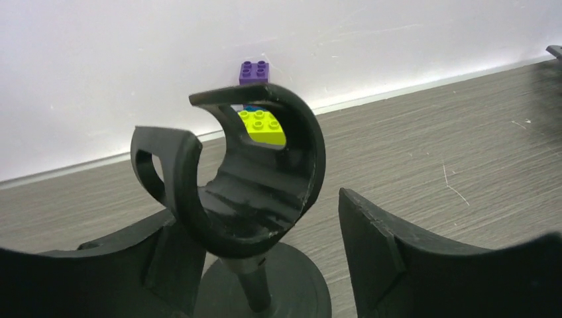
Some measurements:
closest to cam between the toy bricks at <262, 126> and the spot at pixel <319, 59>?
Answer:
the toy bricks at <262, 126>
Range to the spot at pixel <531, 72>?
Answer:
approx. 0.447 m
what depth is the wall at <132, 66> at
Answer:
approx. 0.306 m
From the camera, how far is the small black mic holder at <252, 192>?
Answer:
approx. 0.086 m
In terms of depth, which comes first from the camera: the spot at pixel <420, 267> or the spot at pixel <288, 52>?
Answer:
the spot at pixel <420, 267>
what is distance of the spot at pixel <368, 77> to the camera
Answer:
approx. 0.412 m
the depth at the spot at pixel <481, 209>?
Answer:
approx. 0.286 m
